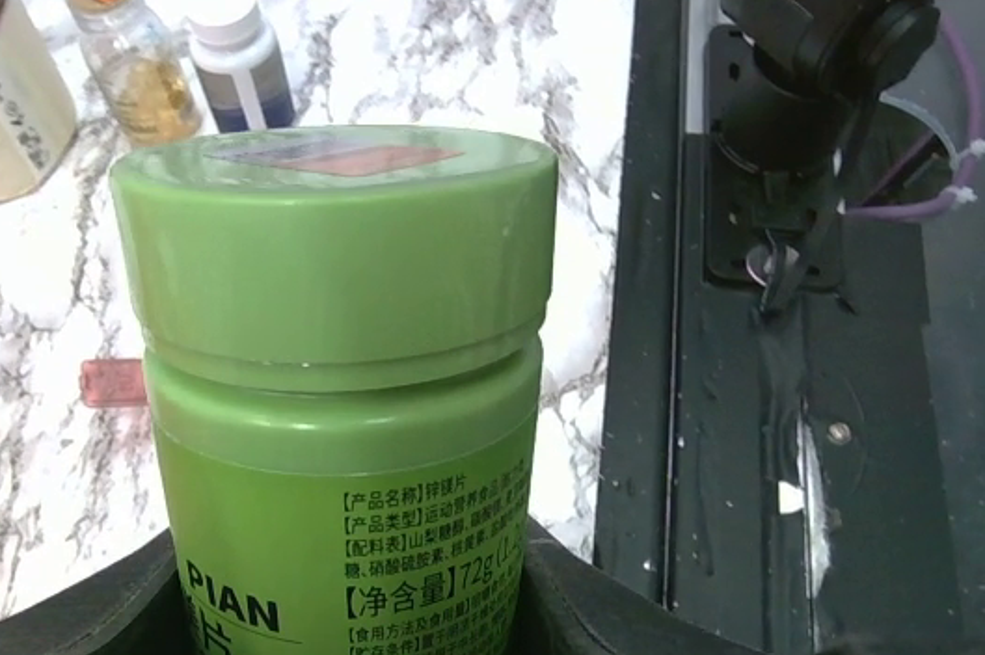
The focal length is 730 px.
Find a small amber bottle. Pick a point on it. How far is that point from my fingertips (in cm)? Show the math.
Where the fingertips would meet: at (362, 515), depth ≈ 14.9 cm
Small amber bottle: at (133, 53), depth ≈ 41.3 cm
Forward = object depth − fingertip depth = 41.3 − 14.9 = 26.4 cm
Right of the fingertips ≈ -14.3 cm
Down from the fingertips ≈ -23.1 cm
Total distance = √(forward² + right² + down²) = √(26.4² + (-14.3)² + (-23.1)²) = 37.9 cm
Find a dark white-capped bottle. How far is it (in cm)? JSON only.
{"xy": [237, 53], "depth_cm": 40.0}
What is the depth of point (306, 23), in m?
0.507
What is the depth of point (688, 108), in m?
0.452
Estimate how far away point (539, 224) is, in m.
0.075
